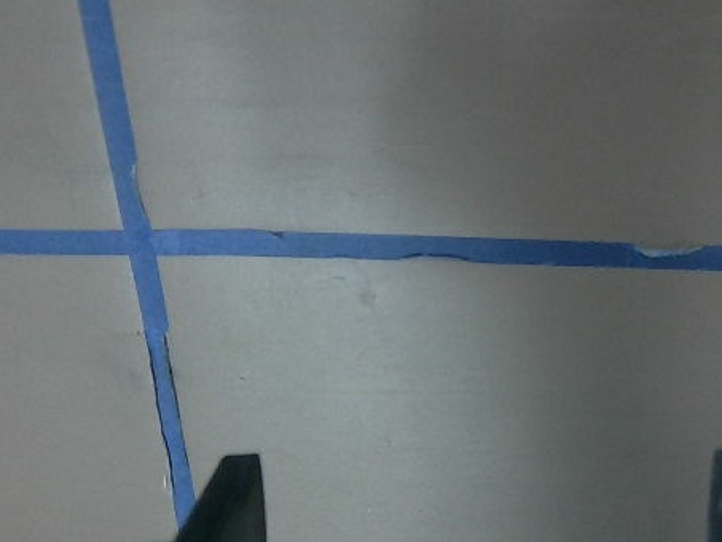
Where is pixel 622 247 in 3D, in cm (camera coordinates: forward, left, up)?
(25.1, -9.0, 0.8)

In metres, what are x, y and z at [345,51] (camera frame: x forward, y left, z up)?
(0.237, 0.005, 0.069)

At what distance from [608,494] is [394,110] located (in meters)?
0.179

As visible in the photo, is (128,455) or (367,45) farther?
(128,455)

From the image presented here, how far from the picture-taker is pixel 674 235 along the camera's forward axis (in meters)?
0.247

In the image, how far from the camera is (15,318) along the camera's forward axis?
0.299 meters

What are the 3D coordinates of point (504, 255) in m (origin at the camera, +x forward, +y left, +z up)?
(0.259, -0.050, 0.005)

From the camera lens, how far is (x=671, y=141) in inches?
9.20

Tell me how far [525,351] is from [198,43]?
0.155 m

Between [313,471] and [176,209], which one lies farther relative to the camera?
[313,471]

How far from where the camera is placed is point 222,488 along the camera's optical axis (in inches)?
5.07

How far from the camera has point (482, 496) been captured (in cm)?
30.7

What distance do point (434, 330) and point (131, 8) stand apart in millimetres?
147

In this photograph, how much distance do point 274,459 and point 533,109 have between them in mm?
176

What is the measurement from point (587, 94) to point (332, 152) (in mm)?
85

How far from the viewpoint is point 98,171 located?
0.875 ft

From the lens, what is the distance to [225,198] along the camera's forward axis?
0.868ft

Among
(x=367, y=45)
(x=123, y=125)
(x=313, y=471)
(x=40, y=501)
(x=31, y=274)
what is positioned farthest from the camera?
(x=40, y=501)

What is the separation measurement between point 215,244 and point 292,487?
0.113 m

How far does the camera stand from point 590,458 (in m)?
0.291

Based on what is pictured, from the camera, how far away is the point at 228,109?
25.0 centimetres

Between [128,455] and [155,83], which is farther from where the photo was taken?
[128,455]

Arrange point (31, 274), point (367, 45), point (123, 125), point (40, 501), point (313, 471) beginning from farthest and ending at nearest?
1. point (40, 501)
2. point (313, 471)
3. point (31, 274)
4. point (123, 125)
5. point (367, 45)
